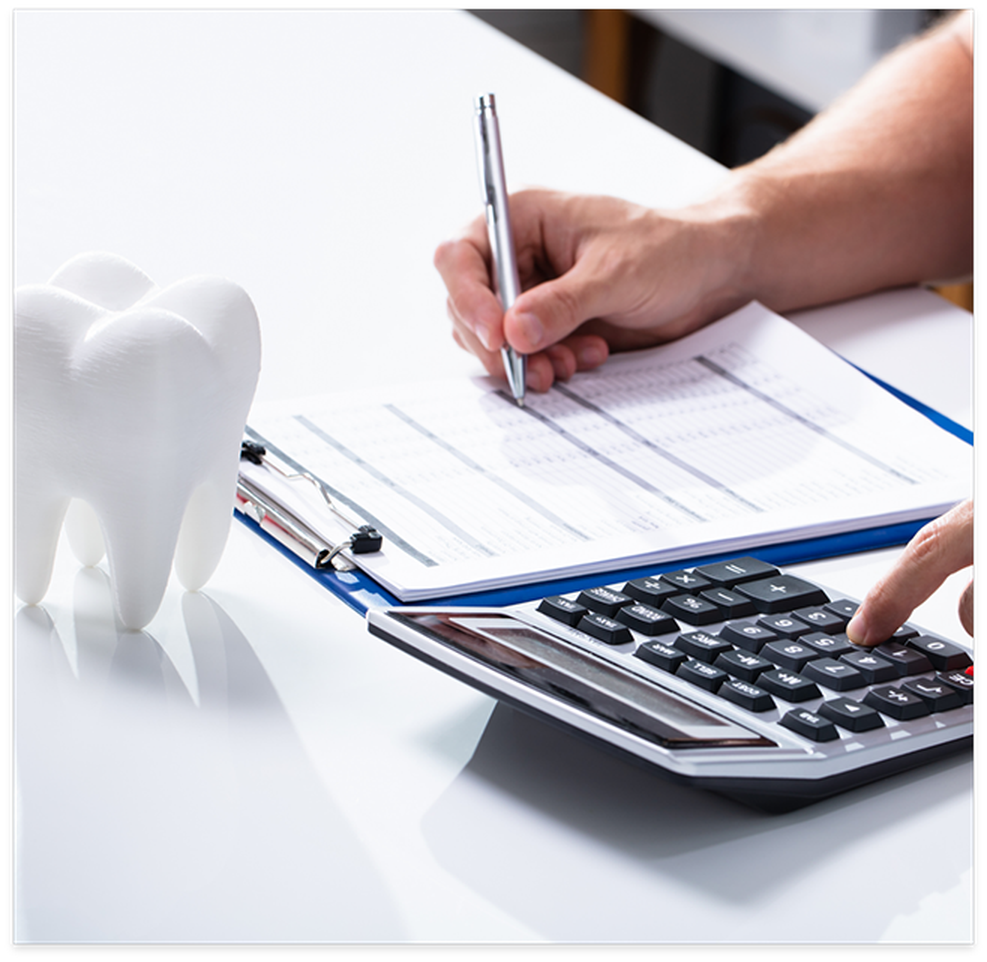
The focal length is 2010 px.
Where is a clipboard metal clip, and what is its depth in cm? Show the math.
Position in the image: (294, 523)
Edge pixels: (240, 474), (354, 565)
Span in the image = sqrt((354 - 240)^2 + (565 - 474)^2) = 146 px
Real span ≈ 5.2 cm
Depth = focal length * real span / span in the image = 2010 * 5.2 / 146 = 71.6 cm
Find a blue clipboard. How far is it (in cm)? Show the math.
Position in the image: (534, 590)
Edge pixels: (336, 596), (972, 440)
Span in the image = sqrt((972 - 336)^2 + (596 - 440)^2) = 655 px
Real span ≈ 23.4 cm
Depth = focal length * real span / span in the image = 2010 * 23.4 / 655 = 71.8 cm
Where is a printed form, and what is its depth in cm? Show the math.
Position in the image: (621, 459)
Edge pixels: (255, 477), (969, 447)
Span in the image = sqrt((969 - 255)^2 + (477 - 447)^2) = 715 px
Real span ≈ 28.4 cm
Depth = focal length * real span / span in the image = 2010 * 28.4 / 715 = 79.8 cm
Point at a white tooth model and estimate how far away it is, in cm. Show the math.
Position in the image: (128, 425)
Edge pixels: (122, 620), (140, 272)
Span in the image = sqrt((140 - 122)^2 + (620 - 272)^2) = 348 px
Real span ≈ 10.9 cm
Depth = focal length * real span / span in the image = 2010 * 10.9 / 348 = 63.0 cm
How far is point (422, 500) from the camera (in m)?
0.75
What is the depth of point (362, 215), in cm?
106.7
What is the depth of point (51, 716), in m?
0.61
